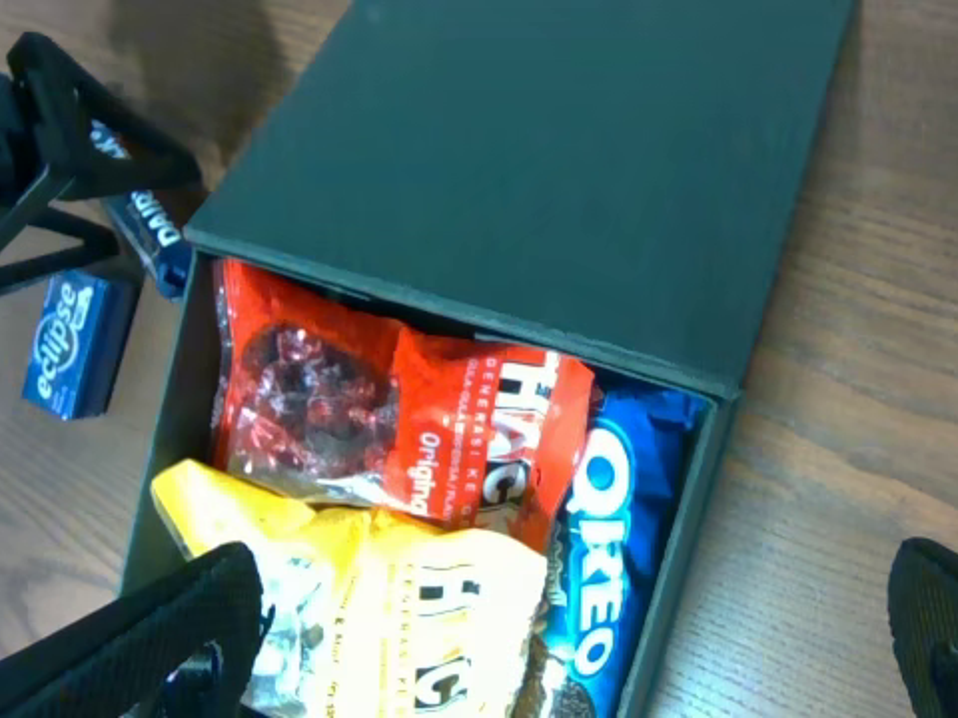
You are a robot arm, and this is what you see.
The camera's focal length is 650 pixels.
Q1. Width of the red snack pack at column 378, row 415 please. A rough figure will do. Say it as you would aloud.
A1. Sixty-nine millimetres.

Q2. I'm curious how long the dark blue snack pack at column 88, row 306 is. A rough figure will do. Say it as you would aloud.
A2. Seventy-seven millimetres.

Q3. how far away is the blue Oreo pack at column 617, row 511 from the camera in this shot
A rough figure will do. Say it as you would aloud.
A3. Two hundred twenty-two millimetres.

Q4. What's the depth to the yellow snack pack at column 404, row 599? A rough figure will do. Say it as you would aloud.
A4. Two hundred fourteen millimetres.

